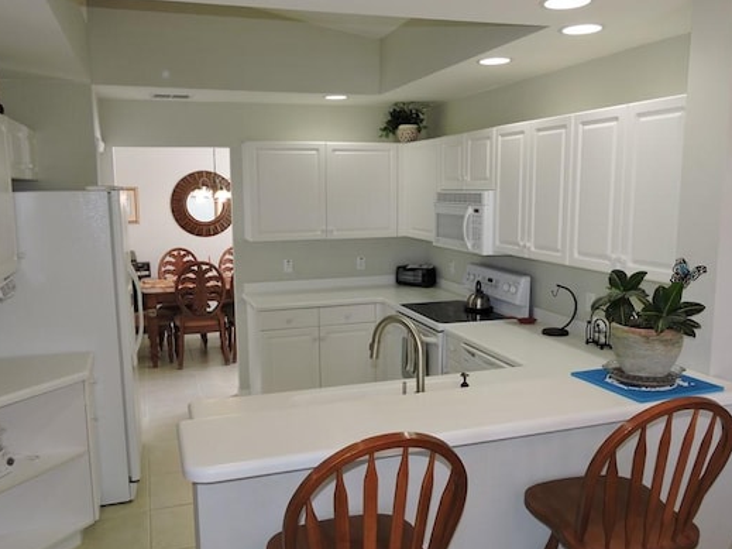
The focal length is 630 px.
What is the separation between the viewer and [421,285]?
4989mm

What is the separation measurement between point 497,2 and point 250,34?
2335 mm

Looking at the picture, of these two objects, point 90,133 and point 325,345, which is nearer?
point 90,133

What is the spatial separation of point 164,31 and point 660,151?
9.85 ft

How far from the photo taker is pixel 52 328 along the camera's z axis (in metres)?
3.16

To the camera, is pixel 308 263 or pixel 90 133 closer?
pixel 90 133

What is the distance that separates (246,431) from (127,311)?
1.82m

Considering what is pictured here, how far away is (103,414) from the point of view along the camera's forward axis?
130 inches

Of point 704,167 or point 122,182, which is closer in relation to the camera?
point 704,167

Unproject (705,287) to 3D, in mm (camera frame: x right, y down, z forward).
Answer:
(1225, 46, 2283)

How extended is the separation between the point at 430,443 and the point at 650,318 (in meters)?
1.14

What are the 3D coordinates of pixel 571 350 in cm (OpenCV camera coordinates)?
(101, 38, 310)

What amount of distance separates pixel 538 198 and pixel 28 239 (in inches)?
101

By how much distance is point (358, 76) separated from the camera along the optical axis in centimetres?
433

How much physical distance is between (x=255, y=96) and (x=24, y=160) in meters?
1.63

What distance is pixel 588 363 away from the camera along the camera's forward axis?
2900 millimetres

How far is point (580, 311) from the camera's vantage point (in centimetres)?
344

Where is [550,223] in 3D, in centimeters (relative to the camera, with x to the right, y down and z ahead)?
(92, -25, 316)

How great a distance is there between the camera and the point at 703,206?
7.48 feet

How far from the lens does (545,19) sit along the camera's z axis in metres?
2.45

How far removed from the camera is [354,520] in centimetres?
176

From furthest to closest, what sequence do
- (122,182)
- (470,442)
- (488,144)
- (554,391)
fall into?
(122,182) > (488,144) > (554,391) > (470,442)

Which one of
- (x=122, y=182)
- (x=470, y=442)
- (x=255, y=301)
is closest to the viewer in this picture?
(x=470, y=442)
